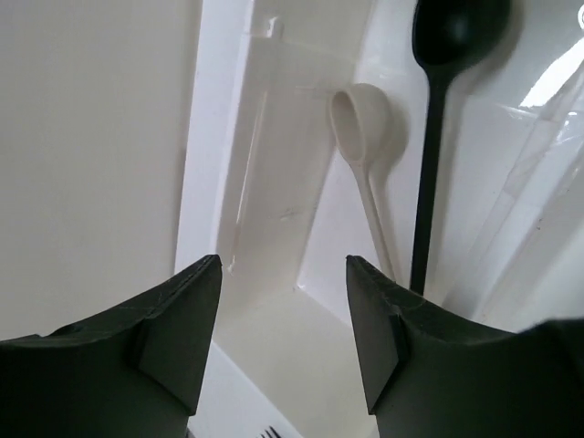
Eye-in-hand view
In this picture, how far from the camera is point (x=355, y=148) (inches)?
8.6 inches
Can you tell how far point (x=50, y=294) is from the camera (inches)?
14.3 inches
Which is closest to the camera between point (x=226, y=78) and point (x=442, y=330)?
Point (x=442, y=330)
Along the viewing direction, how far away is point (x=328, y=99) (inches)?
8.9 inches
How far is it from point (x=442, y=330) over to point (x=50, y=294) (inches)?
16.0 inches
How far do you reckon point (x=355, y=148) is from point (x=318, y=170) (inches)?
1.7 inches
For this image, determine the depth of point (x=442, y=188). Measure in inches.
8.2 inches
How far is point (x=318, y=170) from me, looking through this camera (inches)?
10.1 inches
